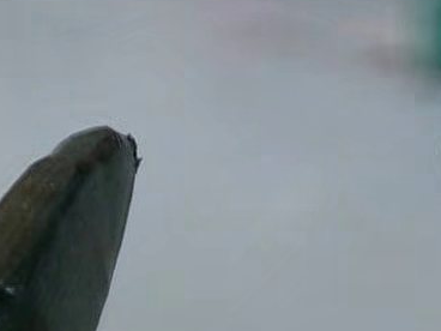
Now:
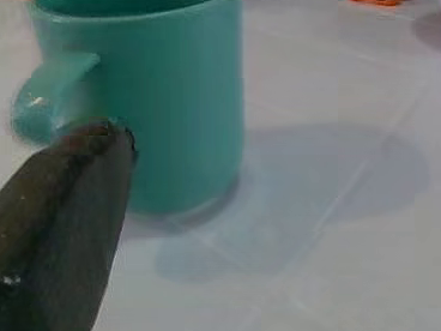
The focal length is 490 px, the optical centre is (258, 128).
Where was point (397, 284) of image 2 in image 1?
out of view
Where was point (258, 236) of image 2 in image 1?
out of view
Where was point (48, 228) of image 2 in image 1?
on the gripper
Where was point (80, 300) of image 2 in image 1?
on the gripper
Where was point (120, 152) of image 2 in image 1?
on the gripper
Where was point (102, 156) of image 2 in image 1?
on the gripper
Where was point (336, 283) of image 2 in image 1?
out of view
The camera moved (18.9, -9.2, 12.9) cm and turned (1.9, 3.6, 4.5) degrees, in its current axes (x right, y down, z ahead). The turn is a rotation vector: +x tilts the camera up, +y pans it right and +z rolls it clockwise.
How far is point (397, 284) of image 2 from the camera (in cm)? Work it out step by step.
Match in image 1: out of view, so can't triangulate
Depth by eye ~ 18.1 cm
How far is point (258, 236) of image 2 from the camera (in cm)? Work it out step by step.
Match in image 1: out of view, so can't triangulate
Depth by eye ~ 20.5 cm
